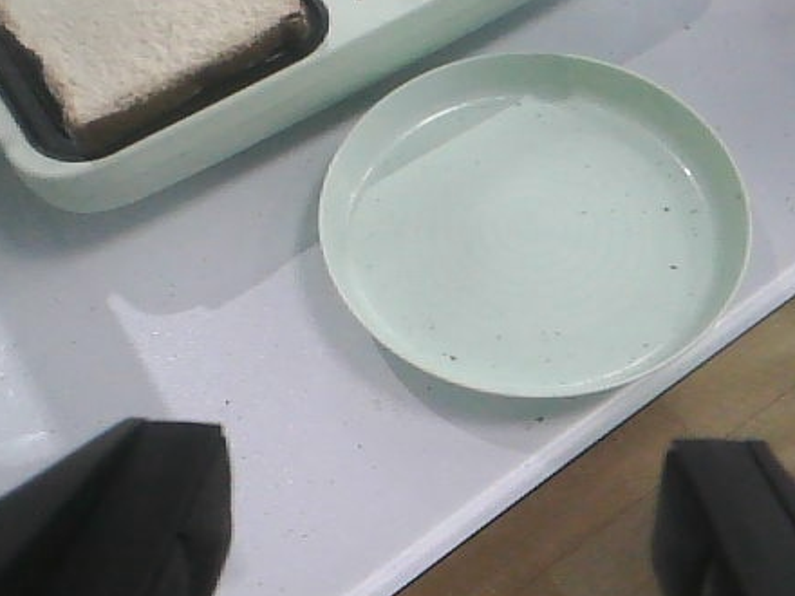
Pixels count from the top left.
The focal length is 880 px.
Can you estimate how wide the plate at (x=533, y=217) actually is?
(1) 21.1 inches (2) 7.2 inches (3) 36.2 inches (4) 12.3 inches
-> 2
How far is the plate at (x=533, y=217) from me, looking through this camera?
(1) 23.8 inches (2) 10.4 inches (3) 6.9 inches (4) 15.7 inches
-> 4
